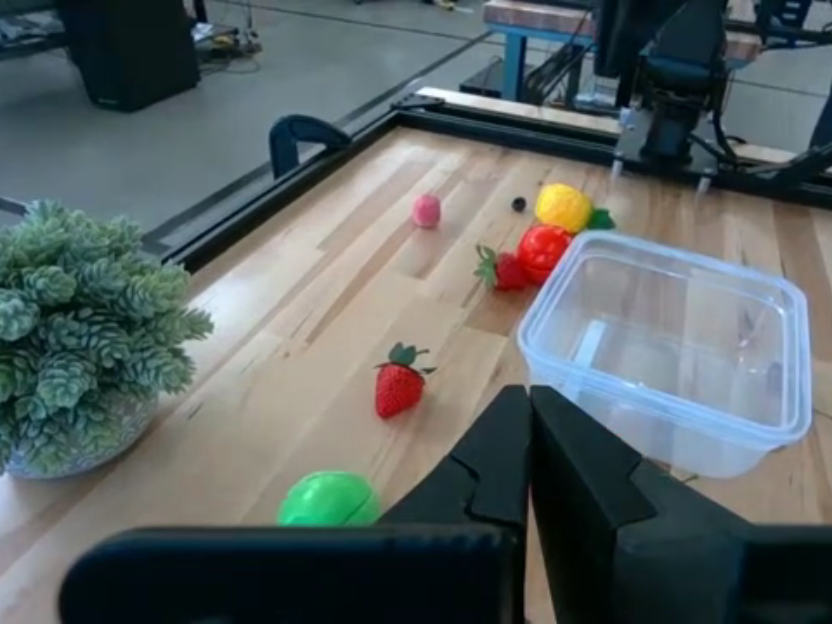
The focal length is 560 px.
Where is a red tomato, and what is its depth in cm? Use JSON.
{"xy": [545, 241], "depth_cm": 48.6}
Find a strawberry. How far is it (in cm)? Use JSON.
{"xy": [399, 389], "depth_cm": 36.5}
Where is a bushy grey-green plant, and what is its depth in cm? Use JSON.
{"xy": [59, 319], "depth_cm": 25.7}
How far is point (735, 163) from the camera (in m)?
0.688
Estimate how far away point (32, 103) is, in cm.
309.7
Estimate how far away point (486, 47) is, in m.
4.265
